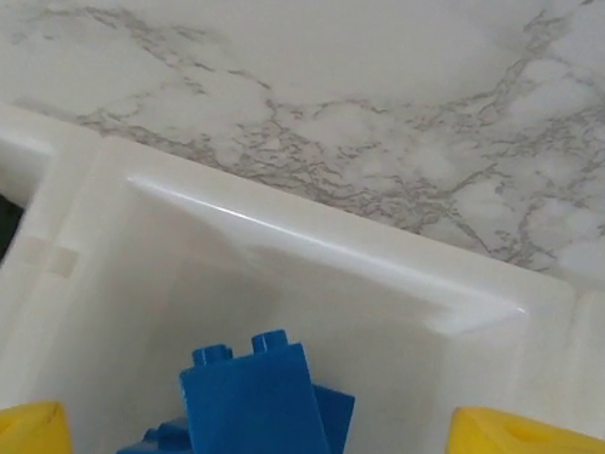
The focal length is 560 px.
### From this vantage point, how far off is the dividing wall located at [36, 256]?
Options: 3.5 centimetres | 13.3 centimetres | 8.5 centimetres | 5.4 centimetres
13.3 centimetres

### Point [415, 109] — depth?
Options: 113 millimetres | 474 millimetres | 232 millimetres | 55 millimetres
232 millimetres

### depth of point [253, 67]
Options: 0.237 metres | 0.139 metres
0.237 metres

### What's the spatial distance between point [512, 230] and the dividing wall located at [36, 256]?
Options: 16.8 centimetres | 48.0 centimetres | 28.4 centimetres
16.8 centimetres

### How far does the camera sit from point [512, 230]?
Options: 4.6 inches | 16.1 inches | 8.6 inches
8.6 inches

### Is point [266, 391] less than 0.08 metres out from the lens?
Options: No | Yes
No

